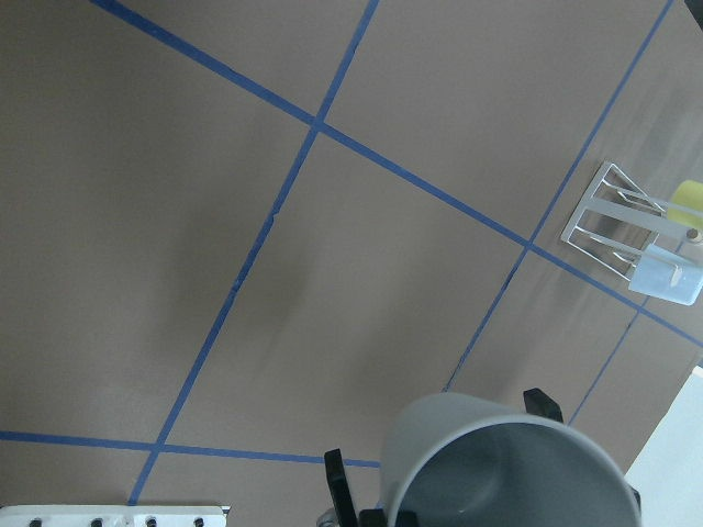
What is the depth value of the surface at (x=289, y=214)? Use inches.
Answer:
The camera is separated from the surface at (x=289, y=214) by 21.2 in.
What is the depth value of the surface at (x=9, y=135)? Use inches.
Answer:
The camera is separated from the surface at (x=9, y=135) by 15.5 in.
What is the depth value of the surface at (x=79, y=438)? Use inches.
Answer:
The camera is separated from the surface at (x=79, y=438) by 20.4 in.
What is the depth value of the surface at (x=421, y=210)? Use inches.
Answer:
The camera is separated from the surface at (x=421, y=210) by 24.5 in.
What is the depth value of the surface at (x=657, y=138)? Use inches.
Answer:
The camera is separated from the surface at (x=657, y=138) by 31.5 in.
